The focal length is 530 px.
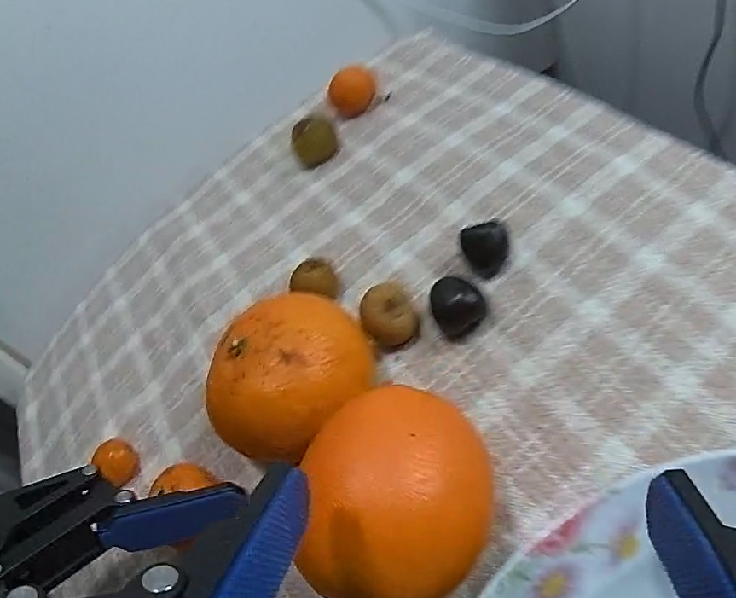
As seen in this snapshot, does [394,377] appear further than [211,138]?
No

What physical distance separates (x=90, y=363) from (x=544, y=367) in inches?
11.97

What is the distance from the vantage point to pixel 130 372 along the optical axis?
31.2cm

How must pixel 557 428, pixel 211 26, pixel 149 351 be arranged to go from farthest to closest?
1. pixel 211 26
2. pixel 149 351
3. pixel 557 428

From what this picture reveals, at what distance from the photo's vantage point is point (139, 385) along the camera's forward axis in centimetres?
30.1

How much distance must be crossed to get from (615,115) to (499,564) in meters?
0.25

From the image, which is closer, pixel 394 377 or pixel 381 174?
pixel 394 377

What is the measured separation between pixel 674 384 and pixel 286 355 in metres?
0.15

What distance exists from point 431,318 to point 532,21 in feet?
1.42

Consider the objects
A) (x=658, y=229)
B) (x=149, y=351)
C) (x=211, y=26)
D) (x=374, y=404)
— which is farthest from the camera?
(x=211, y=26)

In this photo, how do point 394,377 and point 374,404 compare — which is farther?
point 394,377

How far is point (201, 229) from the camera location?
1.209 ft

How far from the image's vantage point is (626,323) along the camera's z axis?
0.20m

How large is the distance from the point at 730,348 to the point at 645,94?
396mm

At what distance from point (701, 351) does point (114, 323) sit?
1.184 ft

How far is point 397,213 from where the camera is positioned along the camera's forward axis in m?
0.29

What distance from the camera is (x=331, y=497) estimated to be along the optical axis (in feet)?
0.47

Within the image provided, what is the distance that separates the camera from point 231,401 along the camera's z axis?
0.19 m

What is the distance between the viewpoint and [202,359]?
0.29 metres

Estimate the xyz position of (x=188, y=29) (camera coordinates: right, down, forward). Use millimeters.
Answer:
(-145, -202, 347)

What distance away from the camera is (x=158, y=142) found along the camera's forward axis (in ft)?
1.26

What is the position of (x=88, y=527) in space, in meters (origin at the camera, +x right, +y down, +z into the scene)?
(-0.108, 0.079, 0.161)

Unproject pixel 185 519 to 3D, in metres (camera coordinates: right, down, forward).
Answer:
(-0.071, 0.078, 0.175)
